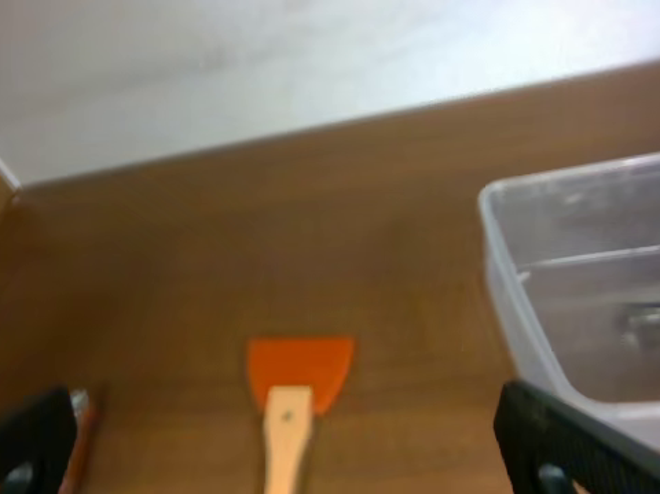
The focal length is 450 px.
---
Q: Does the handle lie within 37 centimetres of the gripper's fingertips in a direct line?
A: yes
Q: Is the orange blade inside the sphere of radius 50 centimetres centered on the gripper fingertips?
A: yes
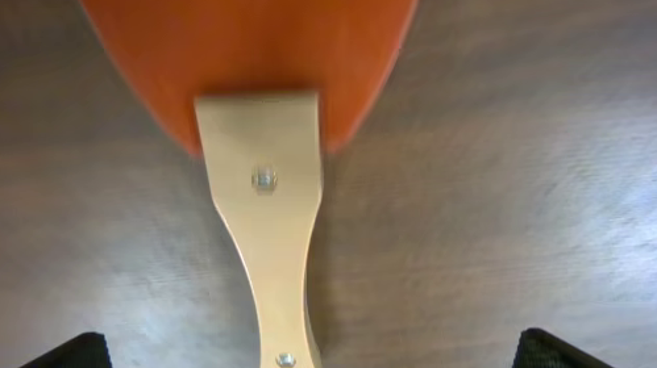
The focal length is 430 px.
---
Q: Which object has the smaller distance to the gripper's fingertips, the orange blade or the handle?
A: the handle
